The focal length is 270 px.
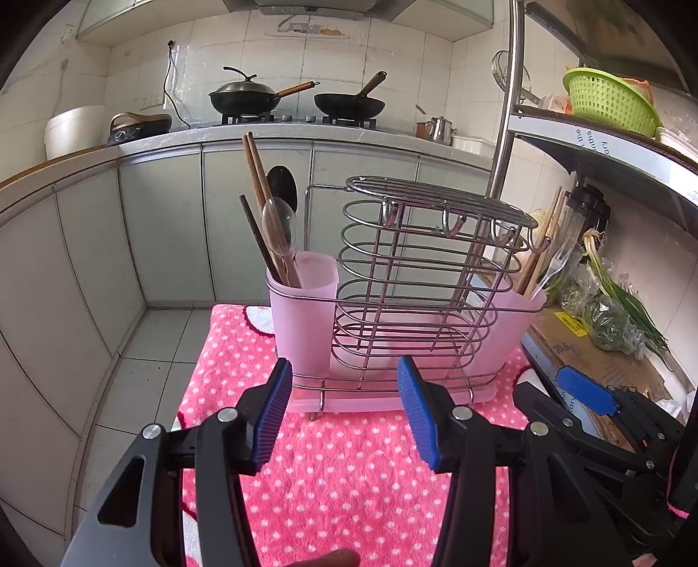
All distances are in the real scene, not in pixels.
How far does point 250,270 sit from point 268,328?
2.435ft

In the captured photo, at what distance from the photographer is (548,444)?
2.11 inches

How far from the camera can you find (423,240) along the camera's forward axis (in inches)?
43.33

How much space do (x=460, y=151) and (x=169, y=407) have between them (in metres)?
1.421

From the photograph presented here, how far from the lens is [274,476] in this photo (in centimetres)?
21.3

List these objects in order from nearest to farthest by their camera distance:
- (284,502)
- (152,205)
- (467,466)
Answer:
(467,466) < (284,502) < (152,205)

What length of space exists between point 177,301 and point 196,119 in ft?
3.230

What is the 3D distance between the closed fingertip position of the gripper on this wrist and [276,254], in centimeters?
12.3

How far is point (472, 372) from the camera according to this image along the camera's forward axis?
283 mm

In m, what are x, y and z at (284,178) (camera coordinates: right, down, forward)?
(-0.053, -0.099, 0.207)

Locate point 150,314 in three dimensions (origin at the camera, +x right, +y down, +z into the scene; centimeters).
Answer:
(-93.7, 9.0, 103.3)

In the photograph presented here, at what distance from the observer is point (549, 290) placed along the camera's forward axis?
0.459m

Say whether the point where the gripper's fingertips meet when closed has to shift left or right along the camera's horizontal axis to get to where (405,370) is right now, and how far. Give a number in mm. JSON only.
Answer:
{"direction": "right", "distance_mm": 25}

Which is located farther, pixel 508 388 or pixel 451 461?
pixel 508 388

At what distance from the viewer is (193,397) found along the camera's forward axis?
26.2 cm

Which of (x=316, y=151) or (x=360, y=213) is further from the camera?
(x=360, y=213)

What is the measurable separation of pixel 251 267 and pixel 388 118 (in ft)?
3.619

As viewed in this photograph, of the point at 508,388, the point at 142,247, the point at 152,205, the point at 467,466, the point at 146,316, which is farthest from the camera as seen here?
the point at 146,316

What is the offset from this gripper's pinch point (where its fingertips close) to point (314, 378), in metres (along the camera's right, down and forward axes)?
(-0.031, 0.047, 0.126)

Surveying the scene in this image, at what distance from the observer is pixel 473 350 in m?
0.272

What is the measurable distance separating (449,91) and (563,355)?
5.139 feet

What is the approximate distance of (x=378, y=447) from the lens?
0.257m

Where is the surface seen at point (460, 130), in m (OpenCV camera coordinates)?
(0.616, -0.890, 1.155)

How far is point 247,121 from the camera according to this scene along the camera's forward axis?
3.088ft

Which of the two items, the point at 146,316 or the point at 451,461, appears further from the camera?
the point at 146,316

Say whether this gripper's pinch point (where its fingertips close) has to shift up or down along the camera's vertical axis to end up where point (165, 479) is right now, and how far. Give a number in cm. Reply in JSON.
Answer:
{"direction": "down", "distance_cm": 1.6}

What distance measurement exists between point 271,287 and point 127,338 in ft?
3.626
